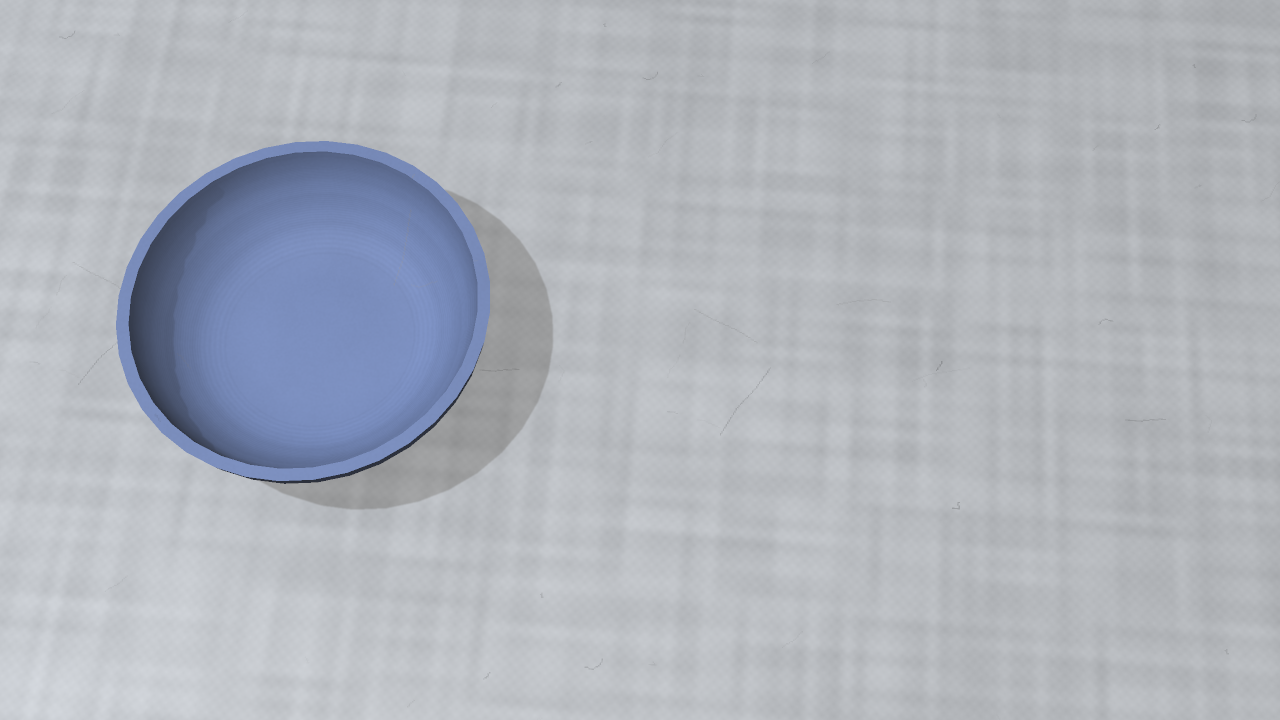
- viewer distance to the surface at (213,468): 39.6 centimeters.
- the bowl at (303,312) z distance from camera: 40.8 centimeters.
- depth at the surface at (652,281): 41.6 centimeters.
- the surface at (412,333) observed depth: 40.6 centimeters.
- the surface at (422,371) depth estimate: 40.0 centimeters.
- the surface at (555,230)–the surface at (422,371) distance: 5.3 centimeters.
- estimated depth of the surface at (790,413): 40.1 centimeters.
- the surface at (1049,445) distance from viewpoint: 39.8 centimeters.
